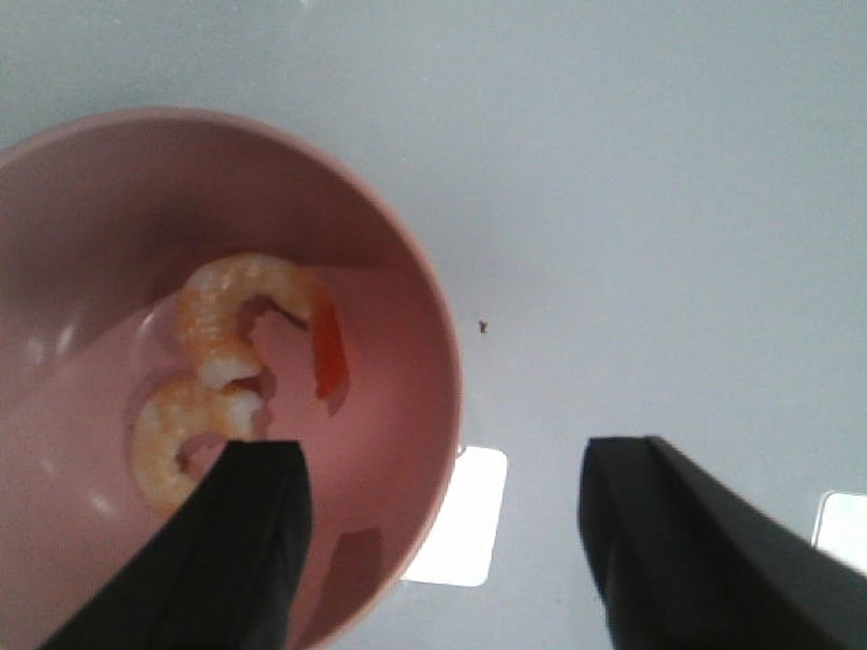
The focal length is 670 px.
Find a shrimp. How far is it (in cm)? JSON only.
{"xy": [182, 412], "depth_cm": 19.7}
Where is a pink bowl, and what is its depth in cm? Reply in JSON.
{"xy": [122, 199], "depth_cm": 17.3}
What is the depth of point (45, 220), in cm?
16.6
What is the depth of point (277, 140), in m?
0.155
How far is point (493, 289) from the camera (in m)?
0.224
